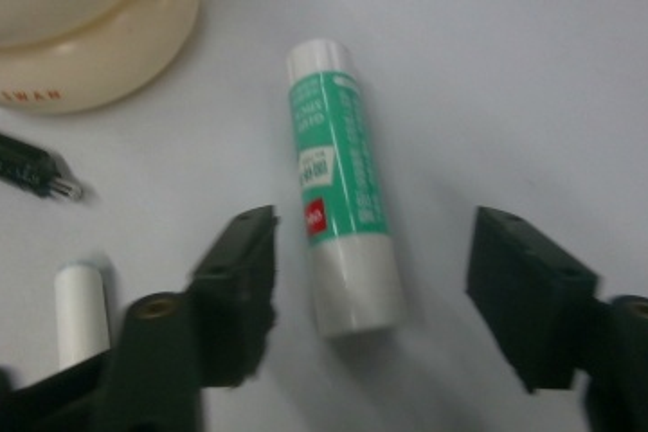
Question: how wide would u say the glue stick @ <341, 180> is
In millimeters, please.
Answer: Around 24 mm, I'd say.

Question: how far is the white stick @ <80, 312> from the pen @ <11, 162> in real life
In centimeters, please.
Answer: roughly 6.1 cm

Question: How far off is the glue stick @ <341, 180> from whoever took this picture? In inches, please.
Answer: That's 4.5 in.

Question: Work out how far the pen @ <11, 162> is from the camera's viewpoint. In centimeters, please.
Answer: It's 13.4 cm away.

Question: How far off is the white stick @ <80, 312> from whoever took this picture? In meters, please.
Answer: About 0.117 m.

